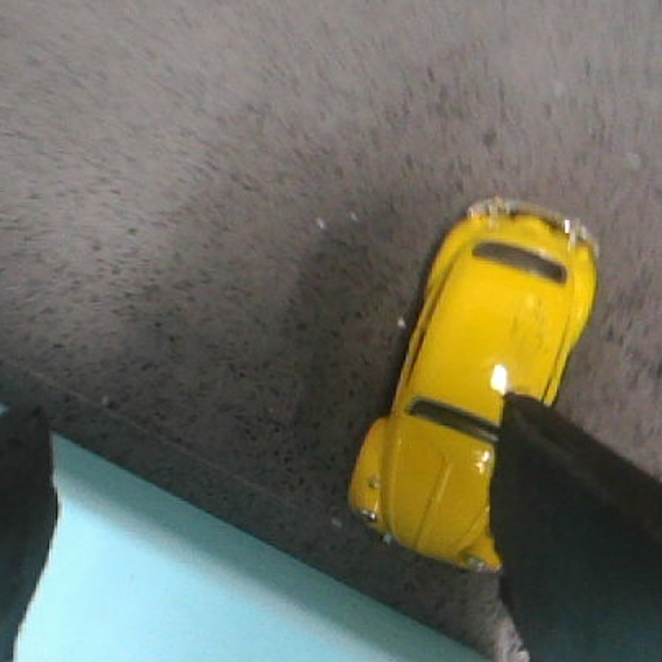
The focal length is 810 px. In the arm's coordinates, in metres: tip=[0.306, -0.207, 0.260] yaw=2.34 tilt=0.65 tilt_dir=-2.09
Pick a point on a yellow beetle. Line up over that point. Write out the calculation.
Yellow beetle: pixel (510, 289)
Going straight down, the gripper lands at: (344, 494)
Offset right in the image: about 0.046 m
Offset up in the image: about 0.053 m
Image right, in the arm's axes = (cos(yaw), sin(yaw)) = (cos(2.34), sin(2.34)) = (-0.696, 0.718)
Image up, in the arm's axes = (-sin(yaw), cos(yaw)) = (-0.718, -0.696)
Move = offset right * image right + offset up * image up = 0.046 * (-0.696, 0.718) + 0.053 * (-0.718, -0.696) = (-0.070, -0.004) m
New position = tip + move = (0.306, -0.207) + (-0.070, -0.004) = (0.236, -0.211) m
Length of the move = sqrt((-0.070)^2 + (-0.004)^2) = 0.070 m
Already lined up (within 0.02 m)? 0.070 >= 0.02, so no
